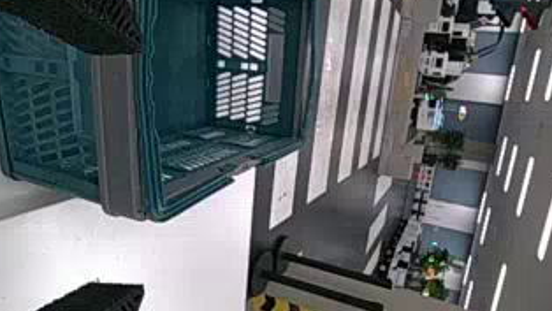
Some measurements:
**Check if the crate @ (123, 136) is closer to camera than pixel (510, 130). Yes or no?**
Yes.

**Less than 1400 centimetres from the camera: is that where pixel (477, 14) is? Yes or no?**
Yes.

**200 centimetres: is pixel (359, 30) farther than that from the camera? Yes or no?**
Yes.

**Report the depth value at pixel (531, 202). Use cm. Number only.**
669.0

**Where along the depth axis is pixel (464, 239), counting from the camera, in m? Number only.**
13.097

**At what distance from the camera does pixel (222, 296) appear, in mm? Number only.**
712

